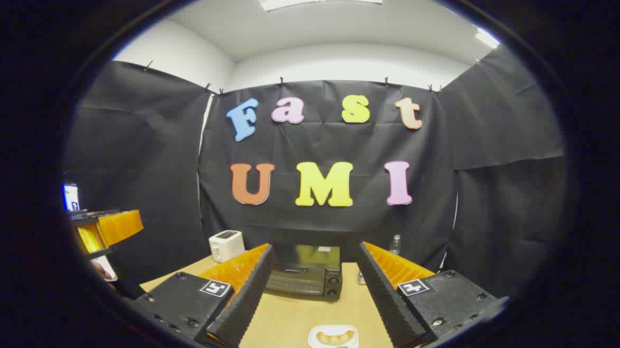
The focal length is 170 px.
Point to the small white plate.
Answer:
(333, 337)

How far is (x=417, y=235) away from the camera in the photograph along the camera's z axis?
2.899 feet

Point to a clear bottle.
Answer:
(395, 244)

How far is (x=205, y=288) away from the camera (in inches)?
2.22

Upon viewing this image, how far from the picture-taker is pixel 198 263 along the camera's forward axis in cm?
66.1

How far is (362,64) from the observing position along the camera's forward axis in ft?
4.222

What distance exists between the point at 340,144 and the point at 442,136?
821 millimetres

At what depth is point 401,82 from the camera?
1161 mm

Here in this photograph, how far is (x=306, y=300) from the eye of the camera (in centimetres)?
47.5

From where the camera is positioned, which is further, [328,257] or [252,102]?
[252,102]

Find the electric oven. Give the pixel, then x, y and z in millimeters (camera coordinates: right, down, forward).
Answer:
(305, 276), at (-20, 397, 482)

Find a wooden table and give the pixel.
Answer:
(302, 316)

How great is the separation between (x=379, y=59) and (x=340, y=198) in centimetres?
167.5

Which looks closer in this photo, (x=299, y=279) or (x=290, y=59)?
(x=299, y=279)

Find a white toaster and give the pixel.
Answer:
(226, 245)

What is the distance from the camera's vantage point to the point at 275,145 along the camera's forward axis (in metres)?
1.115

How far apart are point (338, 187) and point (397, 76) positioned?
52.69 inches

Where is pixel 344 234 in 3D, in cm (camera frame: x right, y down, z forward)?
(21.4, 42.8, 97.9)

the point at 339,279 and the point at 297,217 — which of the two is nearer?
the point at 339,279

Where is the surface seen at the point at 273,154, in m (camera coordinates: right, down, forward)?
(-0.245, -0.151, 1.114)

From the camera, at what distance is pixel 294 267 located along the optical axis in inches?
19.10

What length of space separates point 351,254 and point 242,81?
2051 mm
